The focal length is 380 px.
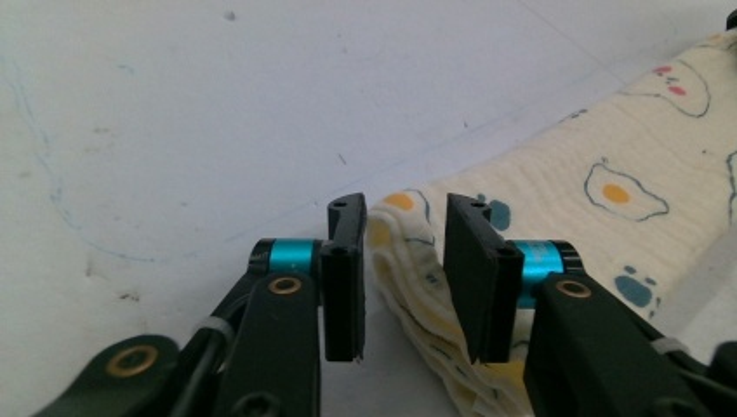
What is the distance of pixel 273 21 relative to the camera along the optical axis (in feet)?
0.633

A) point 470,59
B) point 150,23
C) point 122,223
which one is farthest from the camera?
point 470,59

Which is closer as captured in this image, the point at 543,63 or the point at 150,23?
the point at 150,23

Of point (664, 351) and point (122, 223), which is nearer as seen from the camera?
point (664, 351)

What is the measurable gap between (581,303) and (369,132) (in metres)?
0.115

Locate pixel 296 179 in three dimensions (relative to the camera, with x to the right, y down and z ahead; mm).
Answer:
(-26, -10, 140)

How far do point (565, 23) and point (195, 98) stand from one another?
253 millimetres

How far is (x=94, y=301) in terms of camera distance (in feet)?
0.335

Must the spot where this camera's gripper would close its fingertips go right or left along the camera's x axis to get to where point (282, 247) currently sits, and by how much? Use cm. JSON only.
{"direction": "left", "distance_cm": 2.9}

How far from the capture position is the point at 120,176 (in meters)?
0.125

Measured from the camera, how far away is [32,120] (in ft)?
0.426

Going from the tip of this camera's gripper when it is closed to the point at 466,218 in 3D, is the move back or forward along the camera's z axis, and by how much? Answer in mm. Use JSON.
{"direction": "back", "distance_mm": 27}

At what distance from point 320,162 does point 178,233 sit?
0.057 meters

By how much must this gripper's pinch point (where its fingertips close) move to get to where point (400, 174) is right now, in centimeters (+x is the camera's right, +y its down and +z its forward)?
(0.3, -2.0, 4.0)

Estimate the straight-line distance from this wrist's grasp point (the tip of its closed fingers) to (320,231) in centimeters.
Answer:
3.2

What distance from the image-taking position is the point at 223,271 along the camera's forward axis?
114 millimetres

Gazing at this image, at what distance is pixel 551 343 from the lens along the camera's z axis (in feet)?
0.207

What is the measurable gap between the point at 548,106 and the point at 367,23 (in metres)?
0.110

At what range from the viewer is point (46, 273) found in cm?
10.3

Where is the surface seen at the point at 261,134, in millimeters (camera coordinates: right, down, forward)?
(-42, -29, 148)

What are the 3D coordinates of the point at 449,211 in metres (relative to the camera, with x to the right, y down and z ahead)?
(0.021, 0.001, 0.095)

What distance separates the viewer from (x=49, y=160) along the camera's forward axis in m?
0.123

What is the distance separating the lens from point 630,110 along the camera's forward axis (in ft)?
0.571

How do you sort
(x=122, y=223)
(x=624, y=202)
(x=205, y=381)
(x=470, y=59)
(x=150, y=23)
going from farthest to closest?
(x=470, y=59), (x=150, y=23), (x=624, y=202), (x=122, y=223), (x=205, y=381)

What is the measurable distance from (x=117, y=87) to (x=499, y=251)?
15.4cm

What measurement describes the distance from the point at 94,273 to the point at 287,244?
65 millimetres

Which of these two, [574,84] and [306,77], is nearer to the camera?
[306,77]
